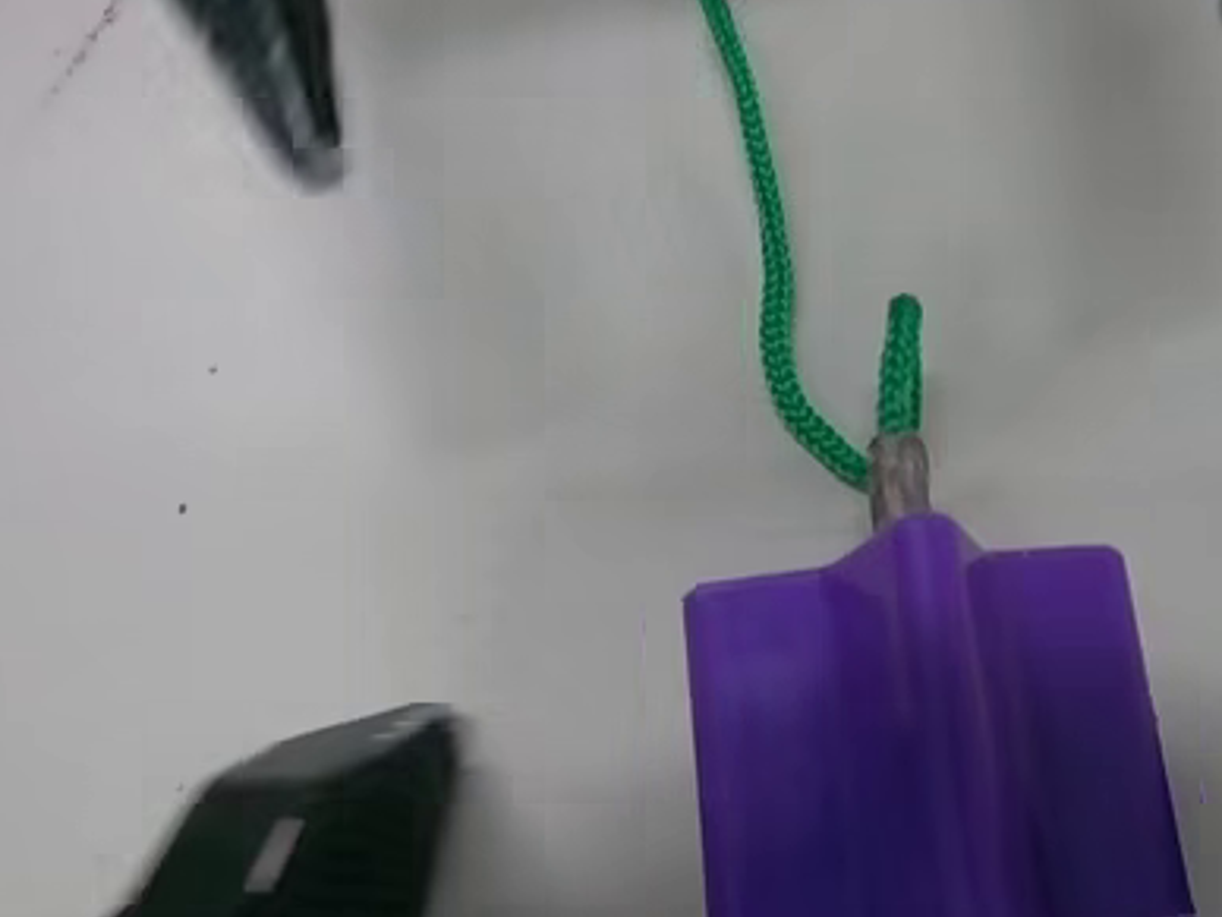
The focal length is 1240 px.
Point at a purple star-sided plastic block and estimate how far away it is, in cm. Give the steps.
Pixel: (930, 770)
Edge pixels: (697, 769), (1151, 715)
Span in the image = √((1151 − 697)² + (769 − 715)²) = 457 px
Physical span ≈ 3.3 cm
Distance = focal length × physical span / span in the image = 1240 × 3.3 / 457 = 9.0 cm
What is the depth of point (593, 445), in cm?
11.5
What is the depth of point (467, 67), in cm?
12.7
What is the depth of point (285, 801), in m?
0.073
